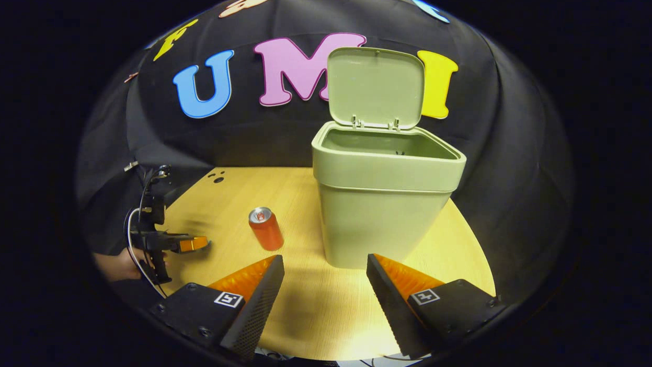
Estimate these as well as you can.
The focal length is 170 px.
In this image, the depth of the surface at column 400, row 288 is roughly 8.0 cm.
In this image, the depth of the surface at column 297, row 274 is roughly 31.4 cm.
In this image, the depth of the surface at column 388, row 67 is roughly 23.2 cm.
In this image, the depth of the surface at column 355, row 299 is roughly 25.2 cm.
